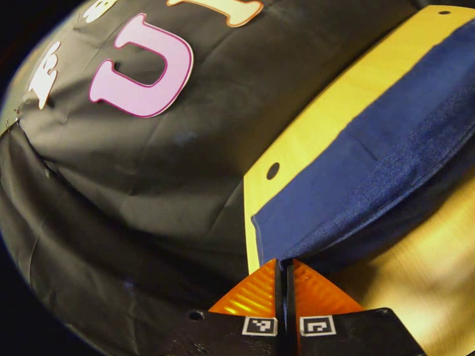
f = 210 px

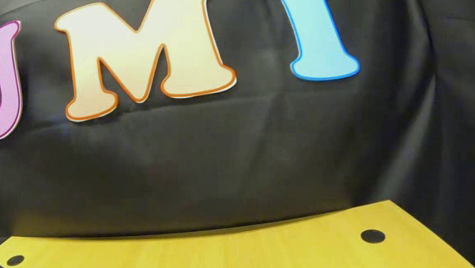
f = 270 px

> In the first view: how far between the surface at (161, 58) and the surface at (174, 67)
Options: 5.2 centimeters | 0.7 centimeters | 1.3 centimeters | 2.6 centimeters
5.2 centimeters
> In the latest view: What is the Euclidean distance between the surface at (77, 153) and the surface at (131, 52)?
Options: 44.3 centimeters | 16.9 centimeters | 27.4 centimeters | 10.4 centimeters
27.4 centimeters
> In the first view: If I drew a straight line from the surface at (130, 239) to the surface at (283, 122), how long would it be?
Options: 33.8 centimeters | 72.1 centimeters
72.1 centimeters
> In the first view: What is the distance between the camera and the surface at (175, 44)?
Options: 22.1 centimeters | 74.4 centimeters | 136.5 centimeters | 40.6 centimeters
40.6 centimeters
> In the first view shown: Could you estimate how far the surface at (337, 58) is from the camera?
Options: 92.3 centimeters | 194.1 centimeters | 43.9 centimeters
43.9 centimeters
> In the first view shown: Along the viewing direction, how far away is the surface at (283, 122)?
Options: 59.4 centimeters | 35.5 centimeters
59.4 centimeters
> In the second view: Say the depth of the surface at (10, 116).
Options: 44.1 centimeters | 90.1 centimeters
44.1 centimeters
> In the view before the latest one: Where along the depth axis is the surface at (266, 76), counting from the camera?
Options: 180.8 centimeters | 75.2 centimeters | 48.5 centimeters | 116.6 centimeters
48.5 centimeters
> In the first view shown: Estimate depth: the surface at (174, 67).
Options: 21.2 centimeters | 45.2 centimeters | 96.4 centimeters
45.2 centimeters
